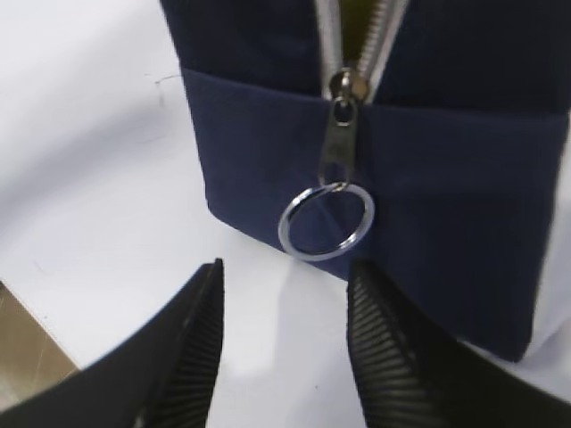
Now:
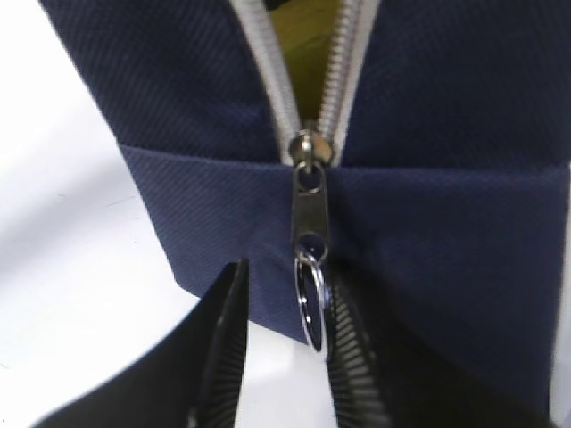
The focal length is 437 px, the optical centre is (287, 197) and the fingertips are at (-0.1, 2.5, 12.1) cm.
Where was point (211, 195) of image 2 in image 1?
[255, 122]
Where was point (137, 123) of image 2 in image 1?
[202, 48]
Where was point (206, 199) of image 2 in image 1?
[250, 125]
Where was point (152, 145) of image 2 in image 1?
[211, 71]
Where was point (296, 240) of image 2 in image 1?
[323, 168]
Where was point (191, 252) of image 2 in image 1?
[229, 178]
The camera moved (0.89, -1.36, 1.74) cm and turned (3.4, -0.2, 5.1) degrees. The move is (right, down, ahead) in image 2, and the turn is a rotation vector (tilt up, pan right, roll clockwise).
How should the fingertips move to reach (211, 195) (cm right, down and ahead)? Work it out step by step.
Same point in image 1: (255, 122)
Lens distortion: small
Corrected for the turn = (255, 122) rotated by (-3.4, 0.2, -5.1) degrees = (251, 151)
Parallax in y = 151 − 195 = -44 px
Pixels from centre = 151 − 197 = -46 px
Depth = (focal length × move down − pixels from centre × move ahead) / parallax = (437 × (-1.36) − (-46) × 1.74) / (-44) = (-594.32 − (-80.04)) / (-44) = -514.28 / (-44) = 11.7 cm
Right of the camera = (x − centre x) × depth / focal length = (211 − 287) × 11.7 / 437 = -2.0 cm
Down from the camera = (y − centre y) × depth / focal length = (195 − 197) × 11.7 / 437 = -0.1 cm
Offset = (right, down, depth) − fingertips = (-2.0, -0.1, 11.7) − (-0.1, 2.5, 12.1) = (-1.9, -2.6, -0.4) cm
If I closed now, would that point be between the fingertips? no
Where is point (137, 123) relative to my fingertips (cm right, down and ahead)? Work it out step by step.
Same point in image 1: (202, 48)
Lens distortion: small
Corrected for the turn = (202, 48) rotated by (-3.4, 0.2, -5.1) degrees = (194, 84)
Parallax in x = 194 − 137 = 57 px
Pixels from centre = 194 − 287 = -93 px
Depth = (focal length × move right − pixels from centre × move ahead) / parallax = (437 × 0.89 − (-93) × 1.74) / 57 = (388.93 − (-161.82)) / 57 = 550.75 / 57 = 9.7 cm
Right of the camera = (x − centre x) × depth / focal length = (137 − 287) × 9.7 / 437 = -3.3 cm
Down from the camera = (y − centre y) × depth / focal length = (123 − 197) × 9.7 / 437 = -1.6 cm
Offset = (right, down, depth) − fingertips = (-3.3, -1.6, 9.7) − (-0.1, 2.5, 12.1) = (-3.2, -4.1, -2.4) cm
If I closed now, would that point be between the fingertips? no
